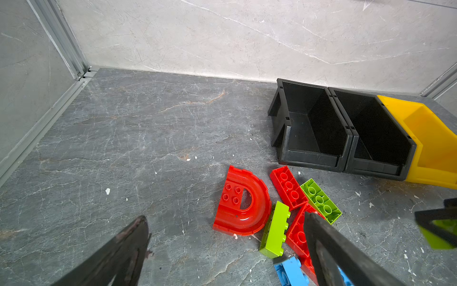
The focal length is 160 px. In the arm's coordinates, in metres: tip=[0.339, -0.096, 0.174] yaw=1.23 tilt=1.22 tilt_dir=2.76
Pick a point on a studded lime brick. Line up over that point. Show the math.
Studded lime brick: at (321, 203)
Where the gripper would land: (213, 266)
Error right in the picture ≈ 0.173 m
Error up in the picture ≈ 0.076 m
Picture right, in the arm's axes = (cos(yaw), sin(yaw)) = (cos(1.23), sin(1.23)) = (0.334, 0.942)
Picture up, in the arm's axes = (-sin(yaw), cos(yaw)) = (-0.942, 0.334)
Move = error right · picture right + error up · picture up = 0.173 · (0.334, 0.942) + 0.076 · (-0.942, 0.334) = (-0.014, 0.188) m
Target = tip + move = (0.339, -0.096) + (-0.014, 0.188) = (0.325, 0.092) m
Length of the move = √((-0.014)² + 0.188²) = 0.189 m
Lined up before the move (within 0.02 m)? 0.189 ≥ 0.02, so no
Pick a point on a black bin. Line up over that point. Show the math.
Black bin: at (311, 140)
Where the gripper would land: (213, 266)
Error right in the picture ≈ 0.214 m
Error up in the picture ≈ 0.216 m
Picture right, in the arm's axes = (cos(yaw), sin(yaw)) = (cos(1.23), sin(1.23)) = (0.334, 0.942)
Picture up, in the arm's axes = (-sin(yaw), cos(yaw)) = (-0.942, 0.334)
Move = error right · picture right + error up · picture up = 0.214 · (0.334, 0.942) + 0.216 · (-0.942, 0.334) = (-0.132, 0.274) m
Target = tip + move = (0.339, -0.096) + (-0.132, 0.274) = (0.207, 0.178) m
Length of the move = √((-0.132)² + 0.274²) = 0.304 m
Lined up before the move (within 0.02 m)? 0.304 ≥ 0.02, so no
